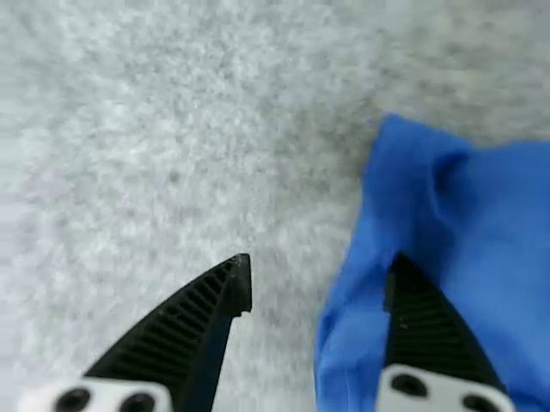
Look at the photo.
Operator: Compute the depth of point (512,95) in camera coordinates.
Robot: About 116 mm.
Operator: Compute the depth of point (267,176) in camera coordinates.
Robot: About 128 mm.
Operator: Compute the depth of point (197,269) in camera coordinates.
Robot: About 145 mm.
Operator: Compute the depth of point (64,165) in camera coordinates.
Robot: About 125 mm.
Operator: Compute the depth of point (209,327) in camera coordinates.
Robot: About 94 mm.
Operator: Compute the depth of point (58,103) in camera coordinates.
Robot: About 115 mm.
